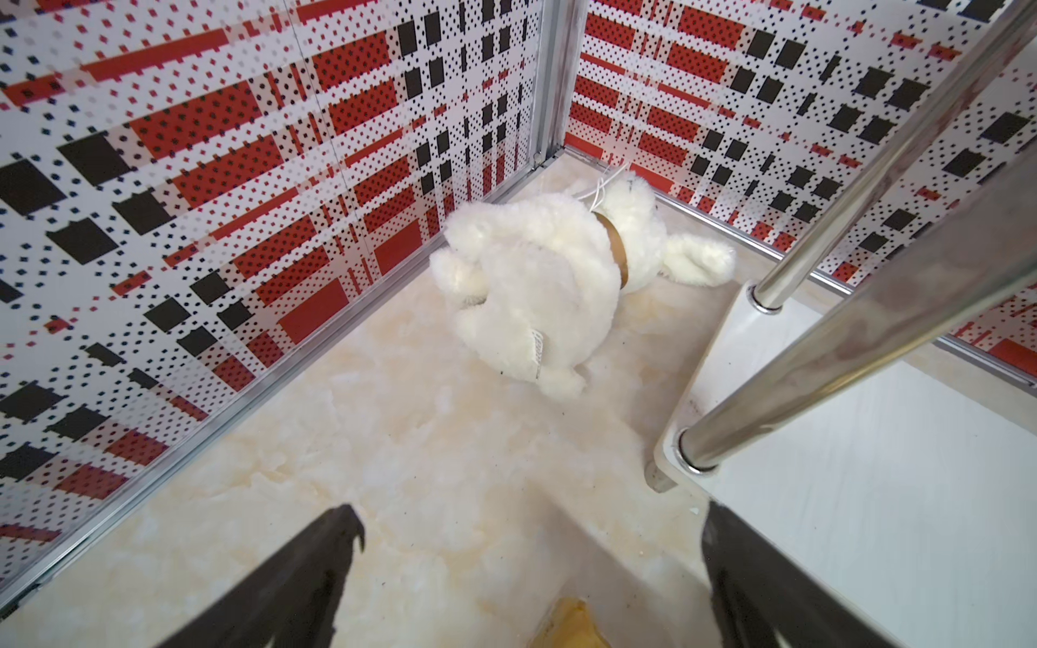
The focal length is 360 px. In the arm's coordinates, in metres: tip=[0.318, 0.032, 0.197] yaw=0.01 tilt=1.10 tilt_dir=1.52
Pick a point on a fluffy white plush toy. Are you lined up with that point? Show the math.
Fluffy white plush toy: pixel (538, 264)
Spot straight below the gripper: (493, 574)
Gap right in the picture ≈ 0.020 m
Gap up in the picture ≈ 0.164 m
Picture right, in the arm's axes = (cos(yaw), sin(yaw)) = (cos(0.01), sin(0.01)) = (1.000, 0.010)
Picture up, in the arm's axes = (-sin(yaw), cos(yaw)) = (-0.010, 1.000)
Move = gap right * picture right + gap up * picture up = 0.020 * (1.000, 0.010) + 0.164 * (-0.010, 1.000) = (0.018, 0.164) m
New position = tip + move = (0.318, 0.032) + (0.018, 0.164) = (0.336, 0.196) m
Distance to move = sqrt(0.018^2 + 0.164^2) = 0.165 m
Lined up (within 0.02 m)? 0.165 >= 0.02, so no
